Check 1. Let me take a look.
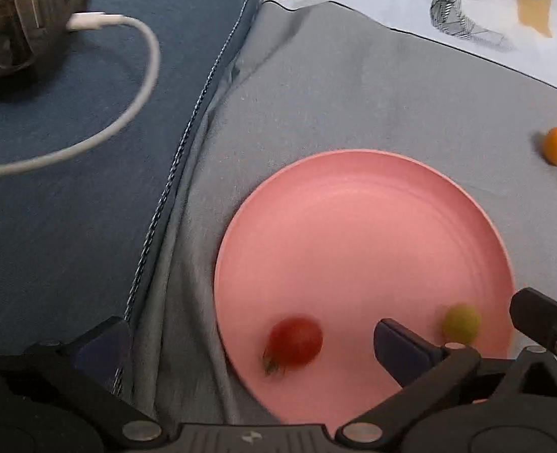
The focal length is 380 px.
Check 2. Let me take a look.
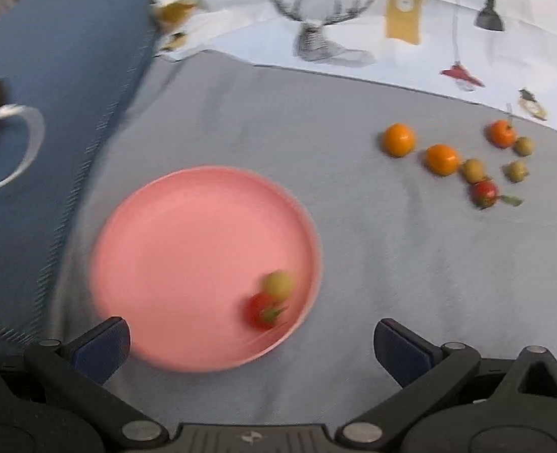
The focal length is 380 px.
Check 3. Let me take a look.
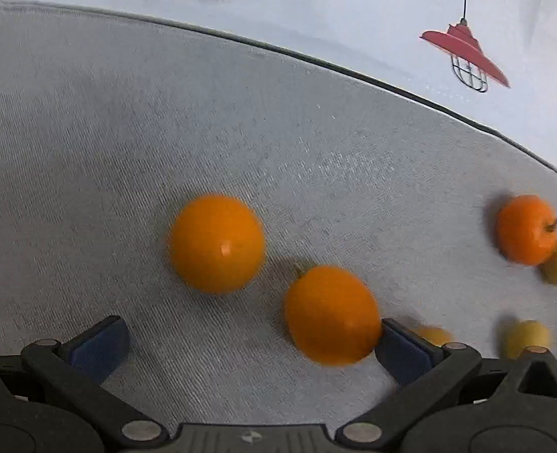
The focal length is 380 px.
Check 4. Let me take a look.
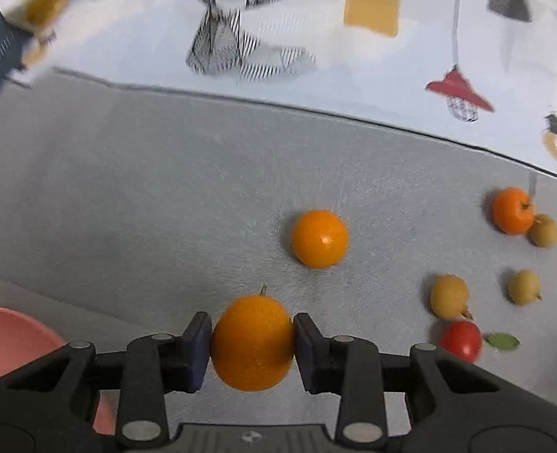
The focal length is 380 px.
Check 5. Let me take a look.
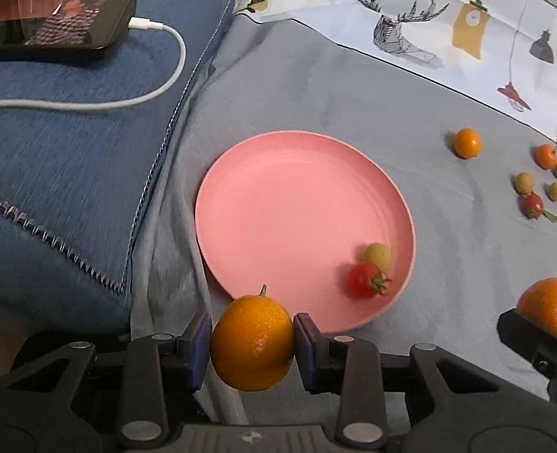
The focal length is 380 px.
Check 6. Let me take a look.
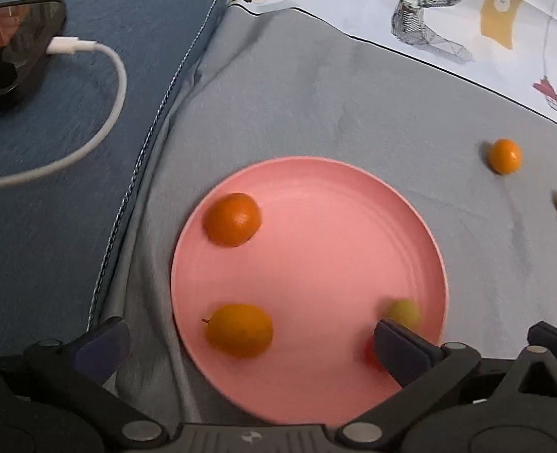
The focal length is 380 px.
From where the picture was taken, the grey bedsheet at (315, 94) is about 363 millimeters away.
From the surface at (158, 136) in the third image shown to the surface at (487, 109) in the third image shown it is 211 millimeters.
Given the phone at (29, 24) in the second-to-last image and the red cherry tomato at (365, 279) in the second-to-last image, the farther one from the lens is the red cherry tomato.
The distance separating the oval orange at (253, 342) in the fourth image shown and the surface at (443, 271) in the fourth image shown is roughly 190 millimeters.
